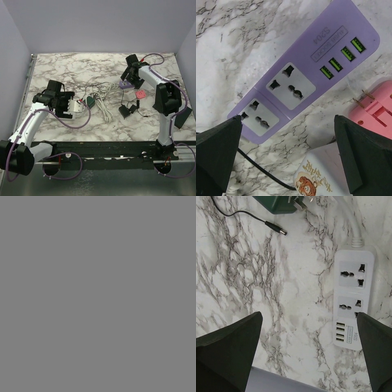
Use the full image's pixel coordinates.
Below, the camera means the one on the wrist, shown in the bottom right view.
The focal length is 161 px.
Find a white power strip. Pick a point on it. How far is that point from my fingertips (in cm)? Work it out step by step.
Where the fingertips would meet: pixel (309, 316), depth ~ 14.9 cm
White power strip: pixel (353, 298), depth ~ 21.7 cm
Ahead = object depth - fingertip depth = 21.7 - 14.9 = 6.8 cm
Right of the fingertips ~ 5.6 cm
Down from the fingertips ~ -1.6 cm
Straight-line distance = sqrt(ahead**2 + right**2 + down**2) = sqrt(6.8**2 + 5.6**2 + (-1.6)**2) = 9.0 cm
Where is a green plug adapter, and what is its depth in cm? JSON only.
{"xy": [280, 203], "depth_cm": 17.7}
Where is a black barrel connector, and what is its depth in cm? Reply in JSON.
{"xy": [276, 228], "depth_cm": 24.1}
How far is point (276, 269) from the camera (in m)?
0.282
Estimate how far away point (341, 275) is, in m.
0.208
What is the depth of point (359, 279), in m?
0.201
